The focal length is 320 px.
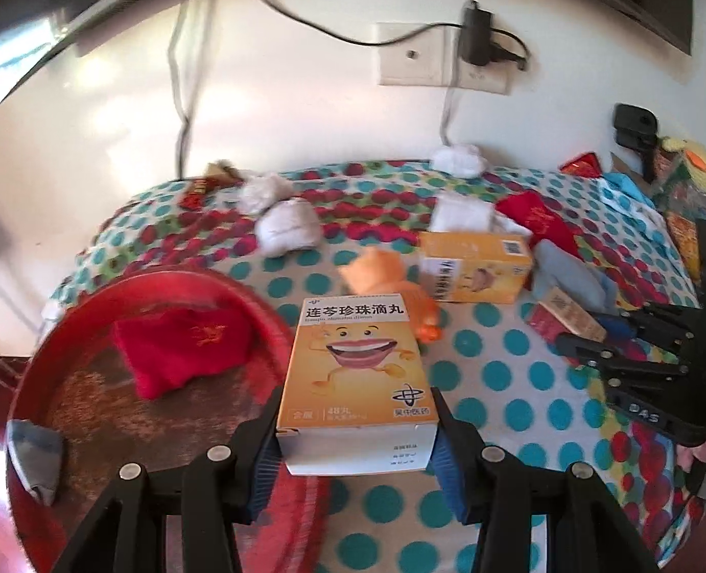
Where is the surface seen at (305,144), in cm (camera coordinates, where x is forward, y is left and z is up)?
(39.2, 6.4, 19.4)

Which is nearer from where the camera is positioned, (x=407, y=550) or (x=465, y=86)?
(x=407, y=550)

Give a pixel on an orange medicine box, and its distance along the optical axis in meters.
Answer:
[358, 365], 0.109 meters

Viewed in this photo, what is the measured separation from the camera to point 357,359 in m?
0.111

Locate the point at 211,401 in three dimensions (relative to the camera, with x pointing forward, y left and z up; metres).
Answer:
(0.203, 0.104, -0.083)

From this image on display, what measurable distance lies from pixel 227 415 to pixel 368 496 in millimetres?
111

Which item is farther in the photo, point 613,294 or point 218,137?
point 218,137

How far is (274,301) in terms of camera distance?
263mm

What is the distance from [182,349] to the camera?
0.191 meters

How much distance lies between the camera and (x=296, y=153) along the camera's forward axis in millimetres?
400

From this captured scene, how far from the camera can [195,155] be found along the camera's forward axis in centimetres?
38.3

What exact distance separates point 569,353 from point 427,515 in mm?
153

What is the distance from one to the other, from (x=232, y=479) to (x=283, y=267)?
0.238 meters

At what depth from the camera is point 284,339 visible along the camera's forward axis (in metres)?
0.191

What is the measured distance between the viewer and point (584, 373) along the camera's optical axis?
19.5 centimetres

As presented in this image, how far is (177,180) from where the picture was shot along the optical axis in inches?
15.93

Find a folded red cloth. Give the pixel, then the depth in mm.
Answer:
[182,350], 191 mm

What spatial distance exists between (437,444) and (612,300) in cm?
24.8

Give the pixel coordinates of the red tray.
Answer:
[44,360]

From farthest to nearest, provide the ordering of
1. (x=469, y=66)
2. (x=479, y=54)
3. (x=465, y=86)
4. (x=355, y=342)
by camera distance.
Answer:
(x=465, y=86) → (x=469, y=66) → (x=479, y=54) → (x=355, y=342)
